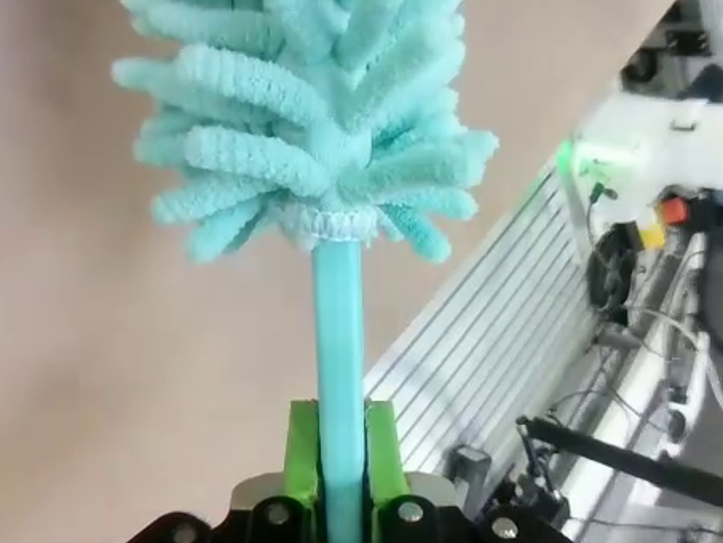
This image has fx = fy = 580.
- camera range to the point at (320, 272): 11.6cm.
- closest between the point at (612, 280) and the point at (393, 465): The point at (393, 465).
- the point at (599, 55) depth estimate: 49.0cm.
- estimated depth of the point at (45, 414): 21.5cm.
- point-to-point distance the point at (320, 272)–the point at (612, 280): 89.5cm.
